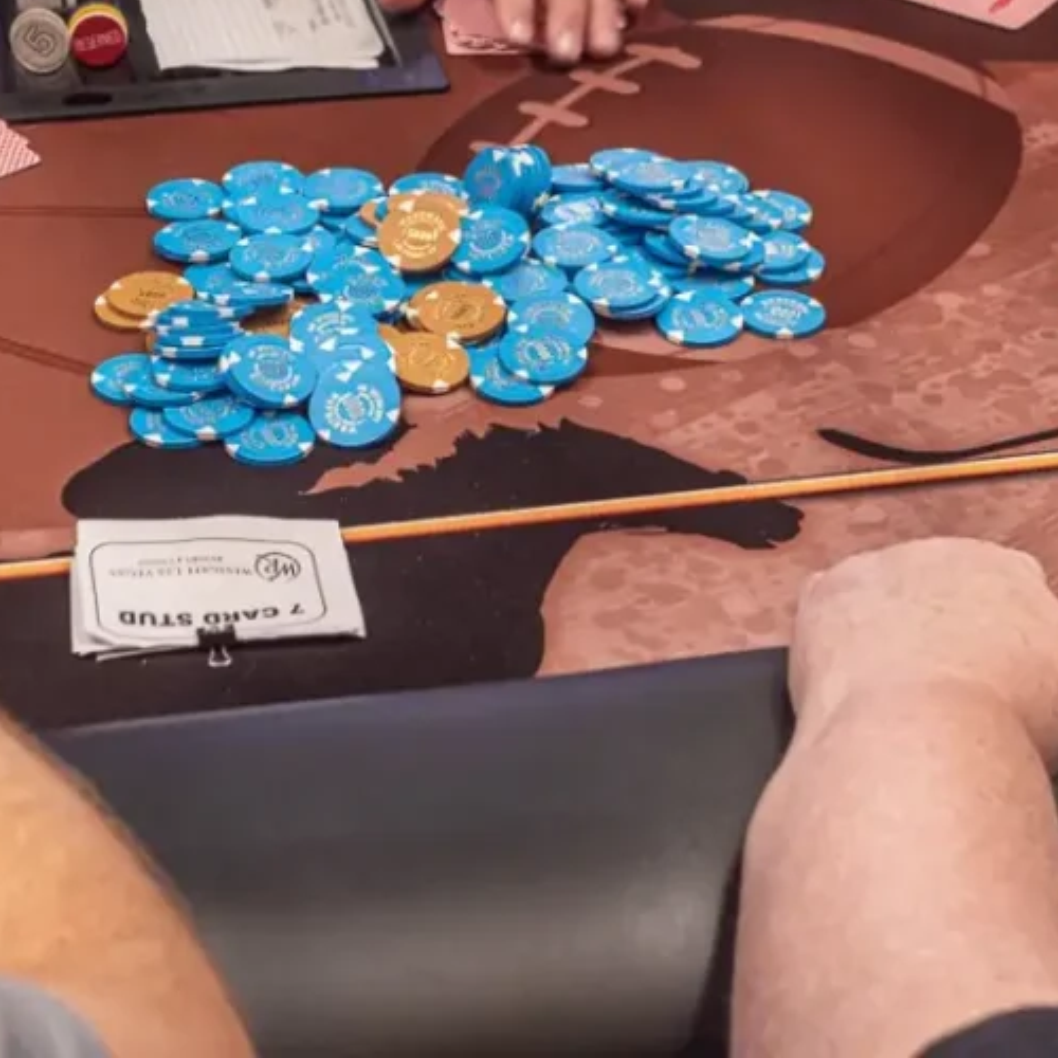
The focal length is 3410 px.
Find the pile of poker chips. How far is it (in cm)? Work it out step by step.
Pixel: (430, 288)
Opposite edges: (98, 367), (807, 225)
Span in pixels = √((807 - 98)² + (367 - 225)²) = 723 px
True span ≈ 28.9 cm
Depth = focal length · true span / span in pixels = 3410 · 28.9 / 723 = 136.3 cm
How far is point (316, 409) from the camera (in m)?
1.29
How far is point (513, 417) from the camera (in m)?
1.30
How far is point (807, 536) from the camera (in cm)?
124.2
